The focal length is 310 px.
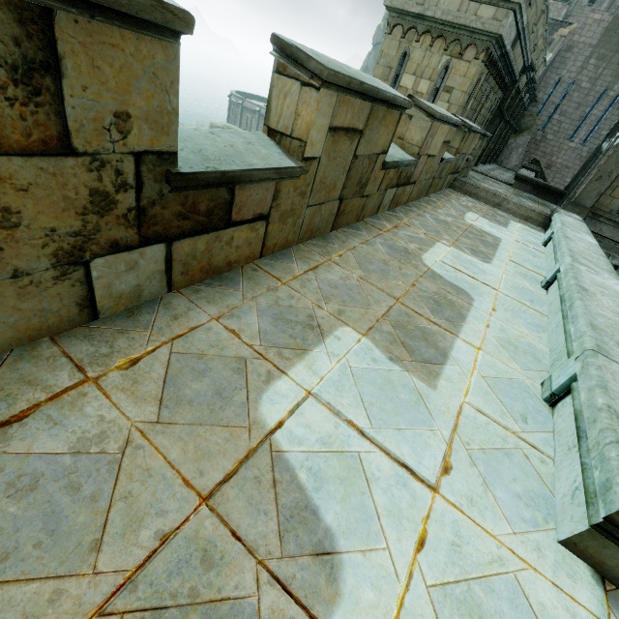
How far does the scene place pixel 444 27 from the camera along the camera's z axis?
9.91m

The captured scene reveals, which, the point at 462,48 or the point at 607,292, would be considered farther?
the point at 462,48

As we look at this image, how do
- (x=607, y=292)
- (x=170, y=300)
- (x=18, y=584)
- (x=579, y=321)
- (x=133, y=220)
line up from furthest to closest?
(x=607, y=292) → (x=579, y=321) → (x=170, y=300) → (x=133, y=220) → (x=18, y=584)

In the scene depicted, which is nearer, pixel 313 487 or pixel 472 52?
pixel 313 487

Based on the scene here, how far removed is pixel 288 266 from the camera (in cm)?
349

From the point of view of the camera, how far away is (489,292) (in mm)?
4500

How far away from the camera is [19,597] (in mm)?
1125

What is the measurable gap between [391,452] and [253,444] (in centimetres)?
88

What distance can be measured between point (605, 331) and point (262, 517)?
3.55 m

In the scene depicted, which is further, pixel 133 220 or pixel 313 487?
pixel 133 220

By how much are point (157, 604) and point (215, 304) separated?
6.25 feet

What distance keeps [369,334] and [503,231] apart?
22.2 feet

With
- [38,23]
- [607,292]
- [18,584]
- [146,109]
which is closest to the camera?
[18,584]

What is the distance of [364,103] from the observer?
136 inches

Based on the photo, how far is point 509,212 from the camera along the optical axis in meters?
9.78

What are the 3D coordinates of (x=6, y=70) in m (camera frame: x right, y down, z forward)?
(-1.20, -0.95, 1.22)

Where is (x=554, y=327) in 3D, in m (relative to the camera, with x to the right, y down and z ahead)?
(3.12, 0.23, 3.93)

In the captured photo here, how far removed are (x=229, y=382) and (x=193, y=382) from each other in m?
0.23

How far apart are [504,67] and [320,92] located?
14432 mm

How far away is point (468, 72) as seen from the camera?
1006 centimetres

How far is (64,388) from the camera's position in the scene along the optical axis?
1.73 metres

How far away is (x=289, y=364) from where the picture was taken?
236 centimetres

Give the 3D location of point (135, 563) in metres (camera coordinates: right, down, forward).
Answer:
(-0.72, 1.05, 1.28)
